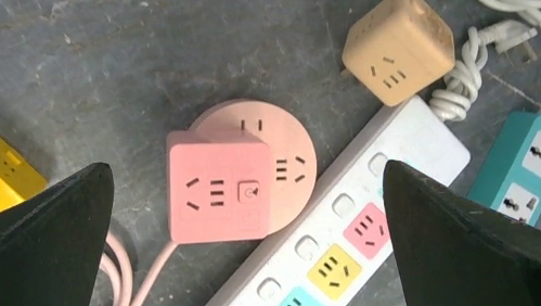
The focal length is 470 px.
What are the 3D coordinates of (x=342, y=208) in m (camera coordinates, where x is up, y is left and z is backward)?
(-0.041, -0.053, -0.361)

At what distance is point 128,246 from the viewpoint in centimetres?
35.5

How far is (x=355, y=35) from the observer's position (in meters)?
0.342

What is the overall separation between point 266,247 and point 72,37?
0.208 meters

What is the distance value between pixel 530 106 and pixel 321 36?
210 millimetres

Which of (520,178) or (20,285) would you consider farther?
(520,178)

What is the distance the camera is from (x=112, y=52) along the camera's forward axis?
32.9 centimetres

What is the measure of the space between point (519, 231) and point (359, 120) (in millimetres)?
298

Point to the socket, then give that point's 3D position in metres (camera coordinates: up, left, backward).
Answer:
(293,148), at (0.004, -0.016, -0.346)

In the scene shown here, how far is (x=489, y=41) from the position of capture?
1.271 ft

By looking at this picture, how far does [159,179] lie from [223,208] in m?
0.094

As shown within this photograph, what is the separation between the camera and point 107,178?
143mm

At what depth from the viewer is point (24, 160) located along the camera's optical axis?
320 mm

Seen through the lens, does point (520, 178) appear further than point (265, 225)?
Yes

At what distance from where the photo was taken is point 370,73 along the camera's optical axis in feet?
1.093

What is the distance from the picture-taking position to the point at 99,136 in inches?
13.25

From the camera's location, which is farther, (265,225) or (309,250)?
(309,250)

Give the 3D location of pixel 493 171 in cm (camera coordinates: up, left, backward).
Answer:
(-1.5, -19.0, -40.8)

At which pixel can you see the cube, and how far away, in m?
(217, 186), 0.275 m
